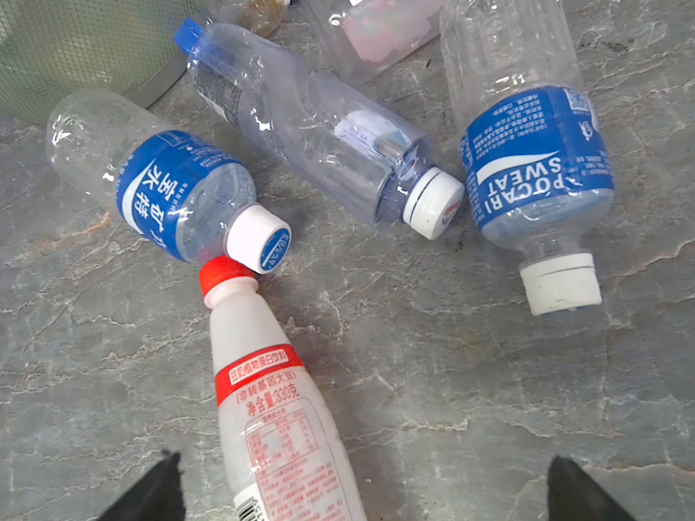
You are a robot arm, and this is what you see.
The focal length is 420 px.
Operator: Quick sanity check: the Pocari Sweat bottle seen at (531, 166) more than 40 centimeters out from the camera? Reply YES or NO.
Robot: NO.
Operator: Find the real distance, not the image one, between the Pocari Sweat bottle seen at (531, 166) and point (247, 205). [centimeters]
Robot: 14.6 centimeters.
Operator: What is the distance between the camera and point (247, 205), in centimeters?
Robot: 23.5 centimeters.
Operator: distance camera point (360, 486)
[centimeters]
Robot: 23.0 centimeters.
